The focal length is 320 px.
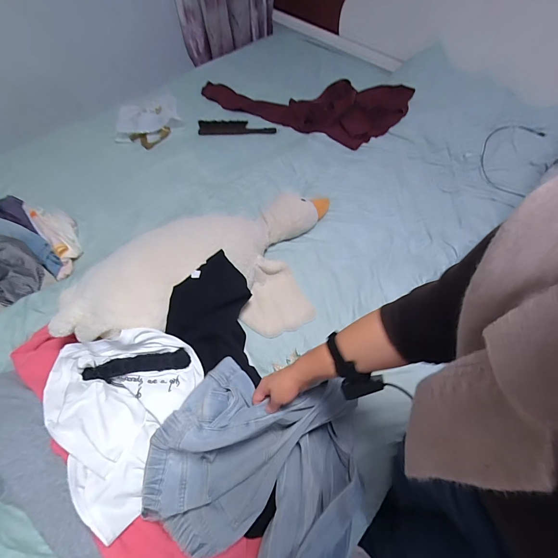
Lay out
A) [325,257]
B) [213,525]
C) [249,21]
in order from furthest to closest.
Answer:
[249,21] → [325,257] → [213,525]

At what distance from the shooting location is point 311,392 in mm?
643

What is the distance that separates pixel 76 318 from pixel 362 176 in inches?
43.23

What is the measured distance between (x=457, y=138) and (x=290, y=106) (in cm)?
79.8

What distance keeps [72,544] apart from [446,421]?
740 millimetres

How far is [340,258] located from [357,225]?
162 mm

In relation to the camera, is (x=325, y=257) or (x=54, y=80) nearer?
(x=325, y=257)

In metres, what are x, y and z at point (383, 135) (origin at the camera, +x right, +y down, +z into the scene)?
(0.469, -0.645, 1.426)

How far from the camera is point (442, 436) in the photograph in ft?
0.919

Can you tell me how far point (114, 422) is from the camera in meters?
0.670

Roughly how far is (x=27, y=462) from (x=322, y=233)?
961 millimetres

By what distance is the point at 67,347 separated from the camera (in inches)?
29.55

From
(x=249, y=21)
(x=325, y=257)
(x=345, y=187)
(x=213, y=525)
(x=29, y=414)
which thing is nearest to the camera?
(x=213, y=525)

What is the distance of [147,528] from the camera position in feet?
2.056

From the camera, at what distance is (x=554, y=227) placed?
202 mm

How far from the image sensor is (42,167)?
1402 mm

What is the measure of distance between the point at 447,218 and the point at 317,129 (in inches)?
27.51

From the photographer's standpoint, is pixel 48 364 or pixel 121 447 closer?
pixel 121 447

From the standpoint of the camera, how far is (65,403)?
2.269 feet

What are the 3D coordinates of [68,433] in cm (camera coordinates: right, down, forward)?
(-44.4, 32.5, 66.7)

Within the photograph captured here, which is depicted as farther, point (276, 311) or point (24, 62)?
point (24, 62)

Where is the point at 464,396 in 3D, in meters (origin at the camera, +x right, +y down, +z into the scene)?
(0.151, 0.095, 0.257)

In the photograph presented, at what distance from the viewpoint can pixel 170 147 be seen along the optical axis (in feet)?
4.625
